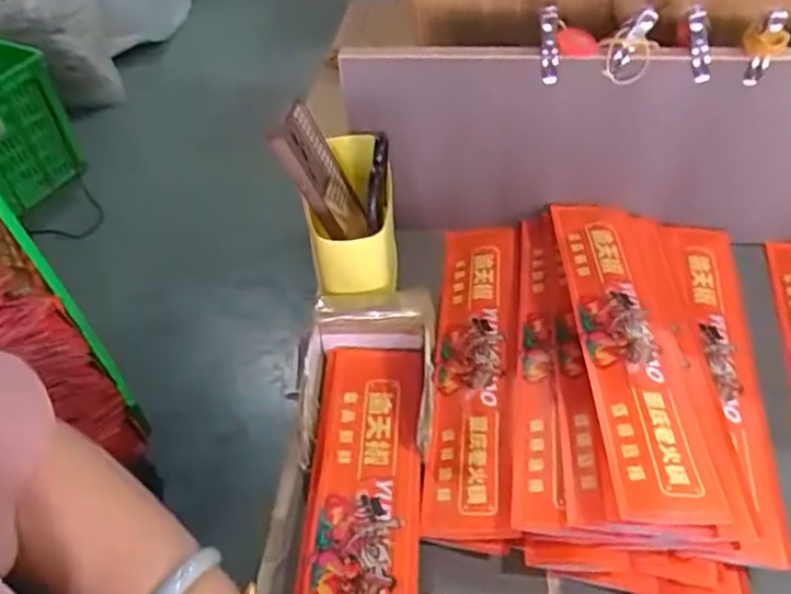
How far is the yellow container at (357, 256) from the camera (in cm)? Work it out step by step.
Edge pixels: (343, 135), (353, 294)
Actual size ≈ 14.5 cm
Size in the image = √((353 − 343)² + (294 − 135)²) = 159 px
Focal length ≈ 650 px
Depth = focal length × actual size / size in the image = 650 × 14.5 / 159 = 59.3 cm
